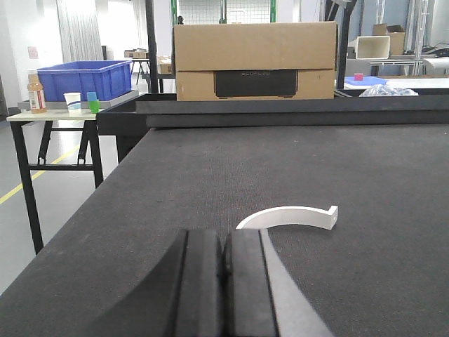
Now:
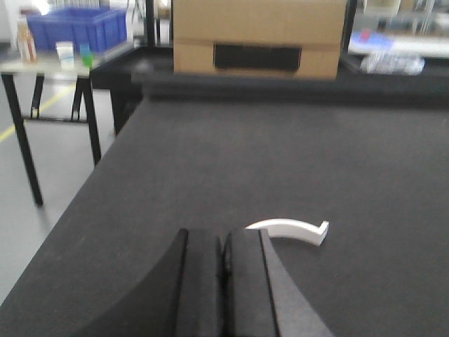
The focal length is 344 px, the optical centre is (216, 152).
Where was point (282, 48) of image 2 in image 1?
[278, 74]
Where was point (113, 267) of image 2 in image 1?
[117, 257]
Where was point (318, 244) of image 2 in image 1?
[330, 228]
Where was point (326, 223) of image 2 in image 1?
[335, 207]
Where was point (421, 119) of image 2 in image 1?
[422, 130]
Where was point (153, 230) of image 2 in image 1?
[159, 226]
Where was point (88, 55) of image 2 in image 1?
[95, 101]
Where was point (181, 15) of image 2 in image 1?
[181, 50]
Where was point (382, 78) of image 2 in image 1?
[378, 97]
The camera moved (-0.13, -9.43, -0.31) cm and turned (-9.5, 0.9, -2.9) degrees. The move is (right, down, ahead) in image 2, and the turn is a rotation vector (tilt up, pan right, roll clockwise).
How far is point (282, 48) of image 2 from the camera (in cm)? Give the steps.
In image 1: (278, 74)
Lens distortion: small
With the camera's turn undone = (278, 74) rotated by (9.5, -0.9, 2.9) degrees = (281, 15)
Disparity in y = 15 - 48 = -33 px
Pixels from centre = 15 - 152 = -137 px
Depth = (focal length * move down - pixels from centre * move ahead) / disparity = (344 * (-9.43) - (-137) * (-0.31)) / (-33) = (-3243.92 - 42.47) / (-33) = -3286.39 / (-33) = 99.6 cm
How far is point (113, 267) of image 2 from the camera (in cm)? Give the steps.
In image 1: (117, 257)
Lens distortion: small
With the camera's turn undone = (117, 257) rotated by (9.5, -0.9, 2.9) degrees = (111, 192)
Disparity in y = 192 - 267 = -75 px
Pixels from centre = 192 - 152 = 40 px
Depth = (focal length * move down - pixels from centre * move ahead) / disparity = (344 * (-9.43) - 40 * (-0.31)) / (-75) = (-3243.92 - (-12.4)) / (-75) = -3231.52 / (-75) = 43.1 cm
